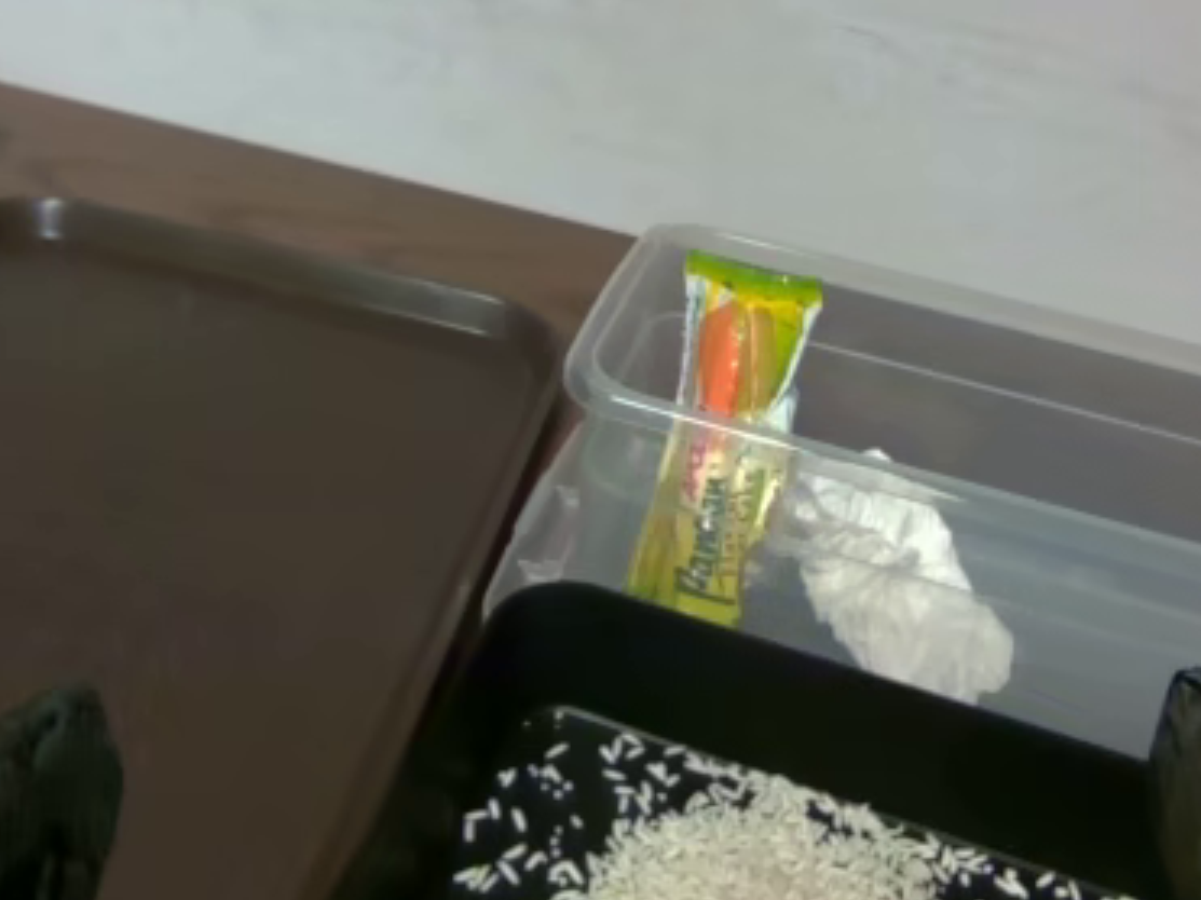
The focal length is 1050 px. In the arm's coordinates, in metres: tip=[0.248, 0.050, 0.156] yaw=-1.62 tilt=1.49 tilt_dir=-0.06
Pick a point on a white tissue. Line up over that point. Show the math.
White tissue: pixel (904, 616)
Spot straight below the gripper: below the image
Offset right in the image: about 0.109 m
Offset up in the image: about 0.187 m
Image right, in the arm's axes = (cos(yaw), sin(yaw)) = (cos(-1.62), sin(-1.62)) = (-0.049, -0.999)
Image up, in the arm's axes = (-sin(yaw), cos(yaw)) = (0.999, -0.049)
Move = offset right * image right + offset up * image up = 0.109 * (-0.049, -0.999) + 0.187 * (0.999, -0.049) = (0.181, -0.118) m
Goal = tip + move = (0.248, 0.050) + (0.181, -0.118) = (0.429, -0.068) m
Distance to move = sqrt(0.181^2 + (-0.118)^2) = 0.216 m
Already lined up (within 0.02 m)? 0.216 >= 0.02, so no
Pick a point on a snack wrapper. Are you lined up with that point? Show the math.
Snack wrapper: pixel (755, 309)
Spot straight below the gripper: below the image
Offset right in the image: about 0.055 m
Offset up in the image: about 0.252 m
Image right, in the arm's axes = (cos(yaw), sin(yaw)) = (cos(-1.62), sin(-1.62)) = (-0.049, -0.999)
Image up, in the arm's axes = (-sin(yaw), cos(yaw)) = (0.999, -0.049)
Move = offset right * image right + offset up * image up = 0.055 * (-0.049, -0.999) + 0.252 * (0.999, -0.049) = (0.249, -0.067) m
Goal = tip + move = (0.248, 0.050) + (0.249, -0.067) = (0.497, -0.017) m
Distance to move = sqrt(0.249^2 + (-0.067)^2) = 0.258 m
Lined up (within 0.02 m)? 0.258 >= 0.02, so no
